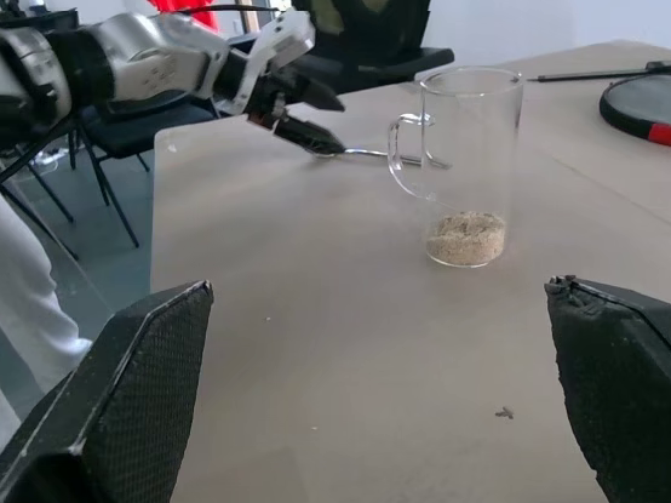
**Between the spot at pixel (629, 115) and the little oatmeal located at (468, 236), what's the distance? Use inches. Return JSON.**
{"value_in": 11.5}

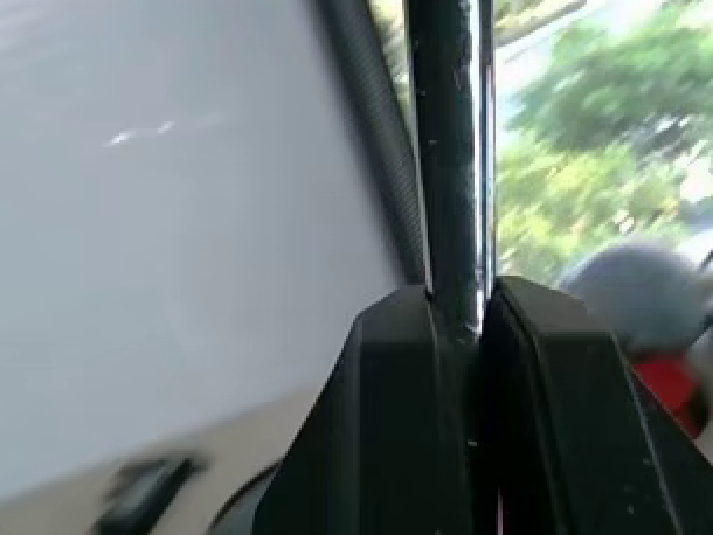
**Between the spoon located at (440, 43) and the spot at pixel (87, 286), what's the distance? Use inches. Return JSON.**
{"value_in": 30.8}

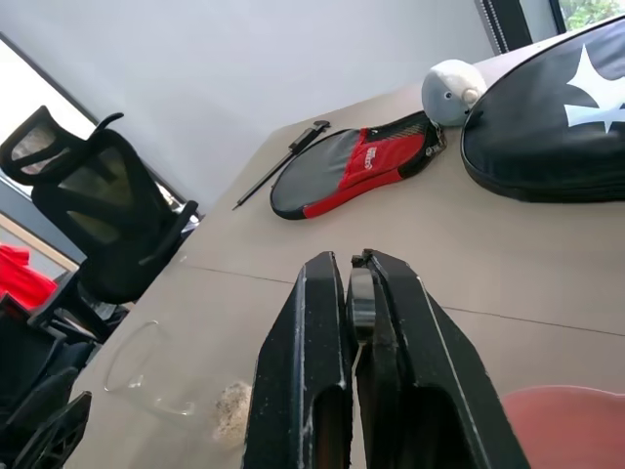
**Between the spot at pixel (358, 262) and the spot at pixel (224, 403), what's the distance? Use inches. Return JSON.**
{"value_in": 12.5}

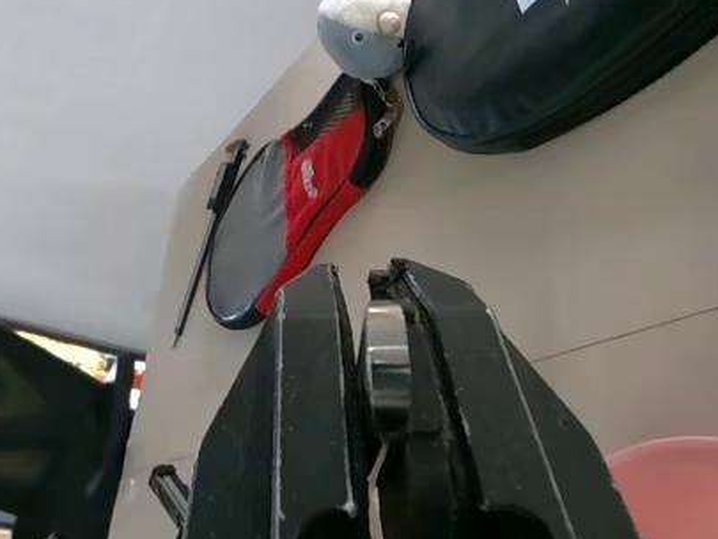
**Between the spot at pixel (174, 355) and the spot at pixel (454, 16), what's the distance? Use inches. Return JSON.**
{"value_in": 20.1}

